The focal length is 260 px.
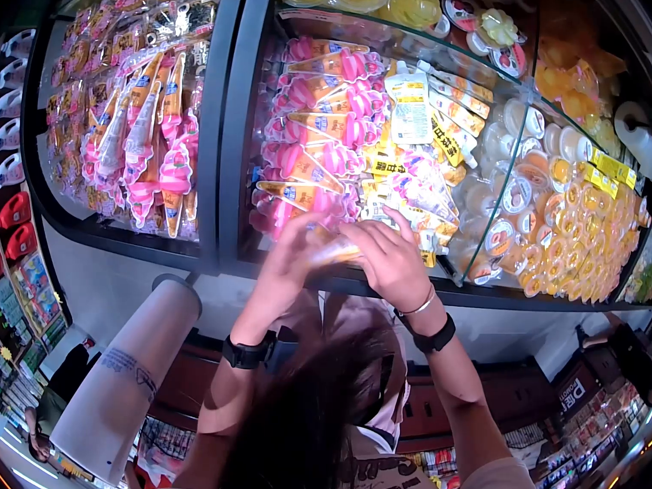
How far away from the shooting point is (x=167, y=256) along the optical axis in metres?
0.38

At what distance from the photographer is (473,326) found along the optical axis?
1534 mm

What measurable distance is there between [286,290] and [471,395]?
31.3 centimetres

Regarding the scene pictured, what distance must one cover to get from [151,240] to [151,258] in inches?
1.25

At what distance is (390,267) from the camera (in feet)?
0.97

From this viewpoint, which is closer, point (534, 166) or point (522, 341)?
point (534, 166)

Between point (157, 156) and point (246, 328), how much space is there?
11.02 inches

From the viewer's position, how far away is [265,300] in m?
0.29

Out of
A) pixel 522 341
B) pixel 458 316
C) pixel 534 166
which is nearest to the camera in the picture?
pixel 534 166

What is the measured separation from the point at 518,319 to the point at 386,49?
2.06 metres

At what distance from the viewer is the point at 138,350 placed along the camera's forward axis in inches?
9.14

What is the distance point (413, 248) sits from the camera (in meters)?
0.31

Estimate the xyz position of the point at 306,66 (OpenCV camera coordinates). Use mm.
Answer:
(-31, -296, 367)

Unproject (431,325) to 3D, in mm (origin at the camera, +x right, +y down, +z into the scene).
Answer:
(135, 103, 307)

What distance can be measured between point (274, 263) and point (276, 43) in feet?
1.23

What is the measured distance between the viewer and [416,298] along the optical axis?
306 millimetres

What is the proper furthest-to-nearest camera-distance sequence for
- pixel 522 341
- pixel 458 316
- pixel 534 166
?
pixel 522 341
pixel 458 316
pixel 534 166

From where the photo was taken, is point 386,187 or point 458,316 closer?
point 386,187

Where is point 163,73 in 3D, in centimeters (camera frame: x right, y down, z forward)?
(-23.8, -25.5, 27.4)

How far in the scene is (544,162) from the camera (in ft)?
1.05

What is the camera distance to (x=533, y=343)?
6.265 feet

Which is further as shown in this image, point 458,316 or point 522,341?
point 522,341

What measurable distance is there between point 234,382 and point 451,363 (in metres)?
0.29
